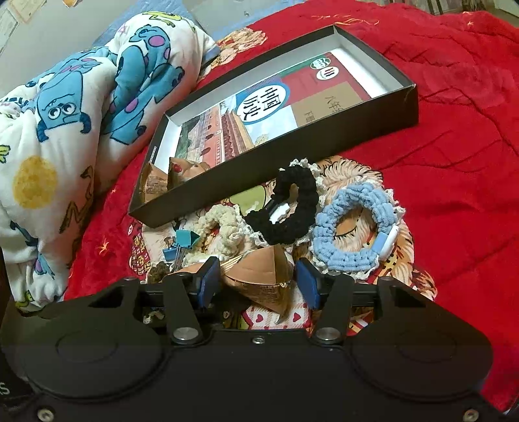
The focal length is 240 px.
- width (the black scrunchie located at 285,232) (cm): 5.7
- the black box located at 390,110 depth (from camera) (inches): 6.4
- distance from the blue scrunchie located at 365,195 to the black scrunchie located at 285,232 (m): 0.058
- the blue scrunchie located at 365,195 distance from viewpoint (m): 0.142
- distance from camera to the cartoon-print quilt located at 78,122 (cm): 32.5
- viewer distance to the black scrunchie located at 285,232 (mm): 162
